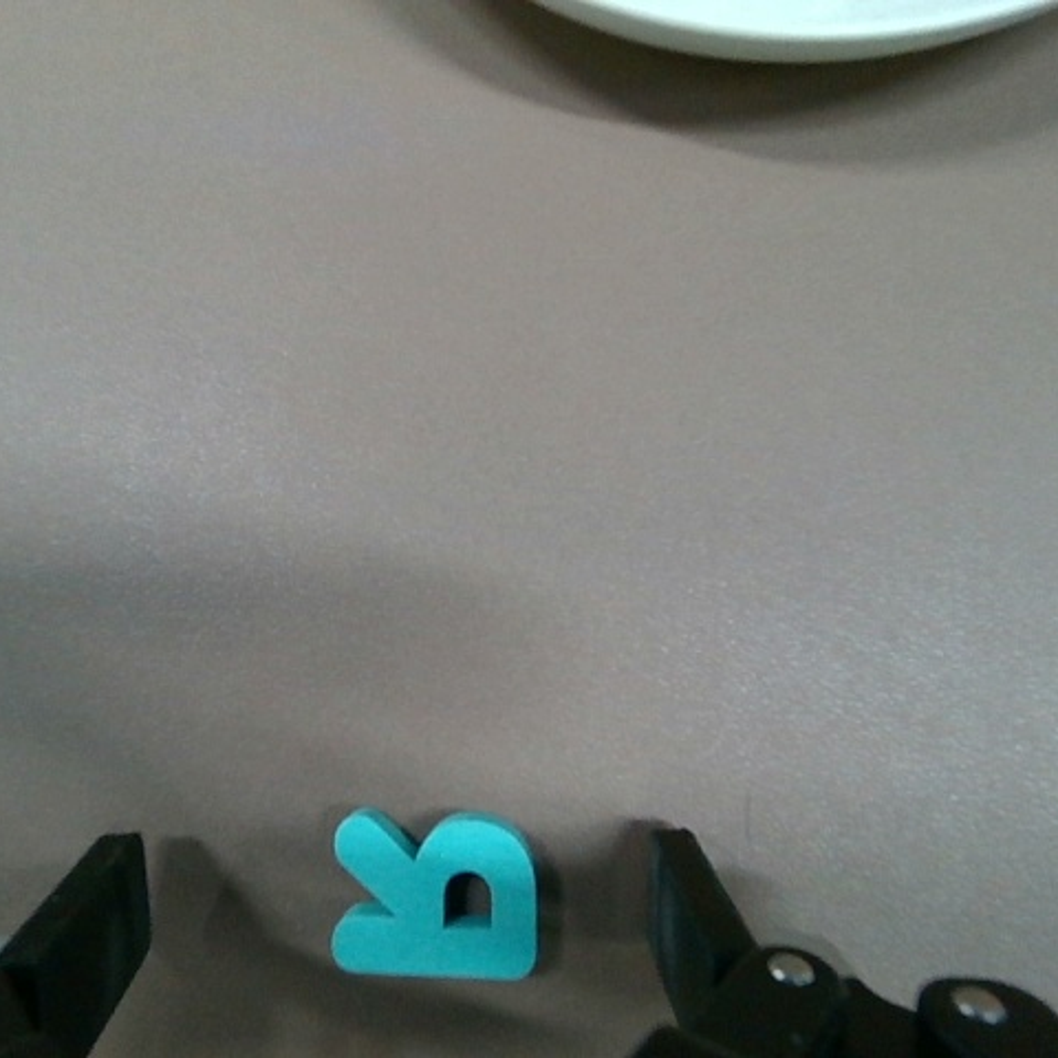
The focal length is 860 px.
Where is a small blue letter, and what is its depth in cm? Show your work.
Location: (408, 935)
Endpoints: (369, 892), (536, 899)
Span in pixels = √((536 − 369)² + (899 − 892)²) = 167 px
True span ≈ 2.8 cm
Depth = focal length × true span / span in pixels = 860 × 2.8 / 167 = 14.4 cm
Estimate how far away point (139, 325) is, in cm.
17.1
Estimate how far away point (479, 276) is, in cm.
16.6
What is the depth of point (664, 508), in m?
0.157
